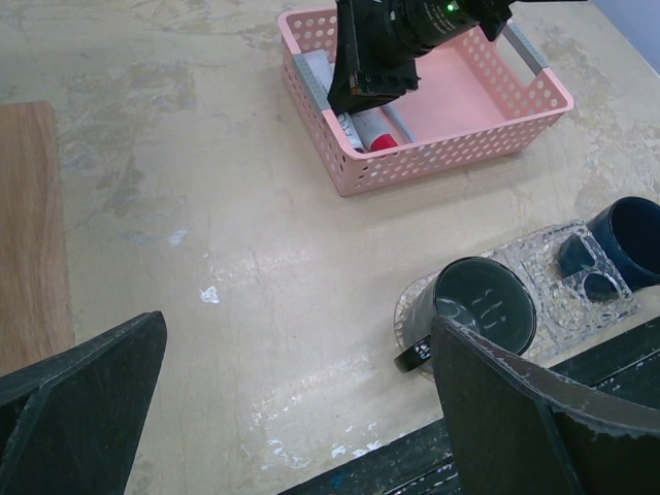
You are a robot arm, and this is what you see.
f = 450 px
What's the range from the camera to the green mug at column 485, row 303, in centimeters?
41.3 cm
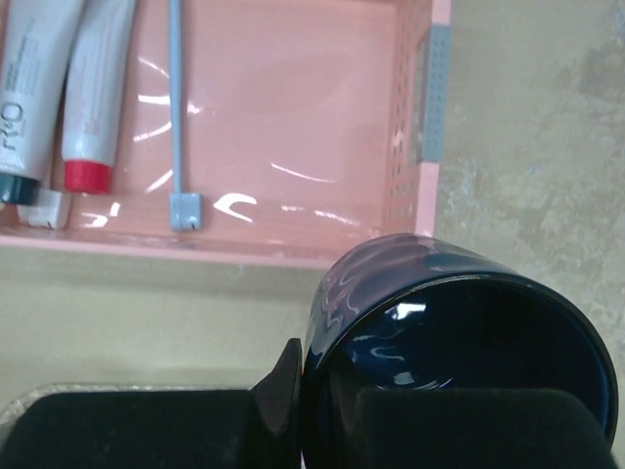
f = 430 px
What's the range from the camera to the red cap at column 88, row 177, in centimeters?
28.7 cm
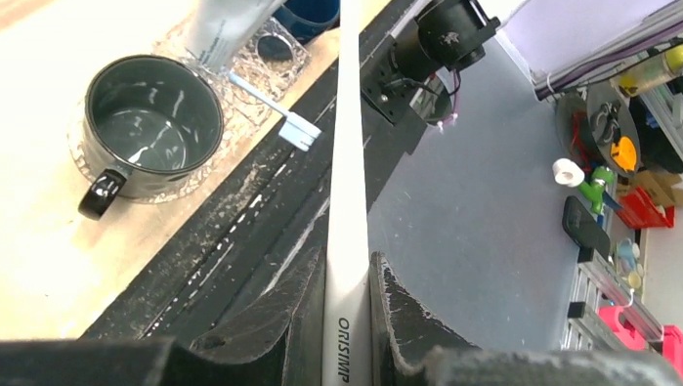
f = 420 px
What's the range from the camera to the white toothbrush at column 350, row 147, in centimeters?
14.8 cm
